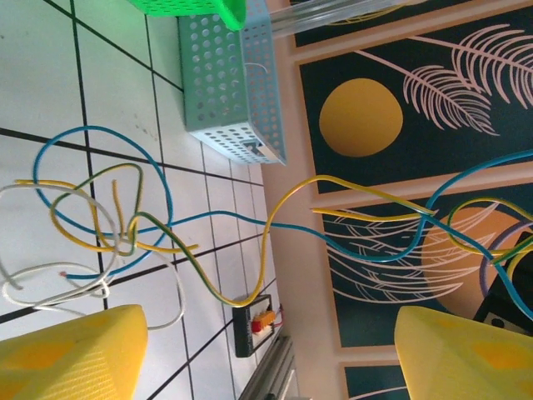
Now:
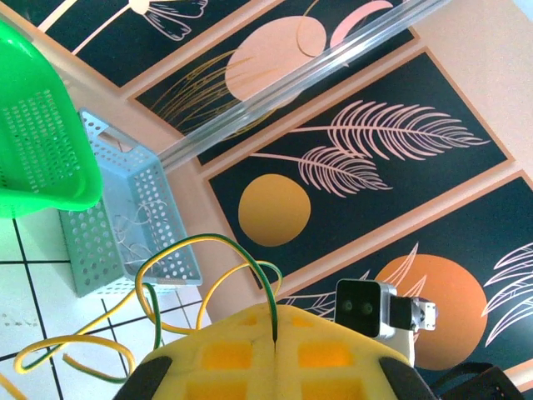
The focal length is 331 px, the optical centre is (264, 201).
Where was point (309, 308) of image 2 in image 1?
[362, 227]
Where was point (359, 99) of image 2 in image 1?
[505, 23]
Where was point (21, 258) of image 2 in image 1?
[149, 64]
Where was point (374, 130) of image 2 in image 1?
[507, 65]
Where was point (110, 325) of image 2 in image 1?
[204, 171]
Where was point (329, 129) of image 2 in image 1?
[455, 48]
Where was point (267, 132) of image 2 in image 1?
[383, 31]
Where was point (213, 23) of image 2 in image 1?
out of view
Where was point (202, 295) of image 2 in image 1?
[263, 180]
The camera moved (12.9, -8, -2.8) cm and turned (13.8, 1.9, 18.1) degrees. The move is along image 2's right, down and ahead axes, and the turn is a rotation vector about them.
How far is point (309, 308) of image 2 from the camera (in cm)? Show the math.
Match in image 1: (362, 227)
Lens distortion: small
Corrected for the turn = (362, 227) rotated by (-13.8, -1.9, -18.1) degrees = (370, 277)
Disparity in x = 370 - 309 = 61 px
Pixels from centre = 370 - 264 = 106 px
Depth = (focal length · move right - pixels from centre · move ahead) / disparity = (331 · 12.9 - 106 · (-2.8)) / 61 = (4269.9 - (-296.8)) / 61 = 4566.7 / 61 = 74.9 cm
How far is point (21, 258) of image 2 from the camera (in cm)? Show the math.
Match in image 1: (149, 64)
Lens distortion: small
Corrected for the turn = (149, 64) rotated by (-13.8, -1.9, -18.1) degrees = (120, 189)
Disparity in x = 120 - 21 = 99 px
Pixels from centre = 120 - 264 = -144 px
Depth = (focal length · move right - pixels from centre · move ahead) / disparity = (331 · 12.9 - (-144) · (-2.8)) / 99 = (4269.9 - 403.2) / 99 = 3866.7 / 99 = 39.1 cm
